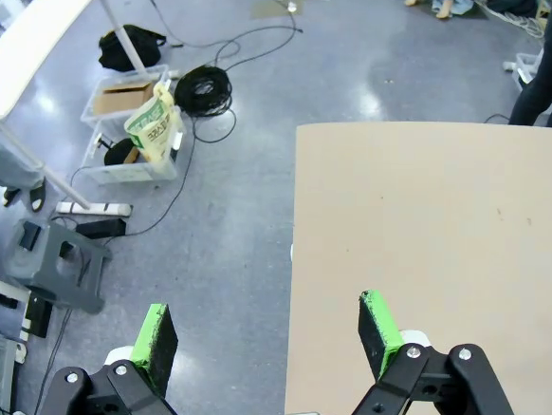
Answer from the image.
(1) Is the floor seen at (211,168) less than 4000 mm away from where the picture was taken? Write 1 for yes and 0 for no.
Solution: 1
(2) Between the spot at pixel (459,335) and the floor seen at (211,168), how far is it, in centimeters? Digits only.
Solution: 148.0
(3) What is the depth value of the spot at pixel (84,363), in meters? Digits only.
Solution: 1.383
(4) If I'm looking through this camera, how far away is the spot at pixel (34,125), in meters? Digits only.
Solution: 2.277
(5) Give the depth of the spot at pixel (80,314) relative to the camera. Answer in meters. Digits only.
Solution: 1.493
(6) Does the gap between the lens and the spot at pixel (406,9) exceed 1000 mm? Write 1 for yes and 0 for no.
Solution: 1
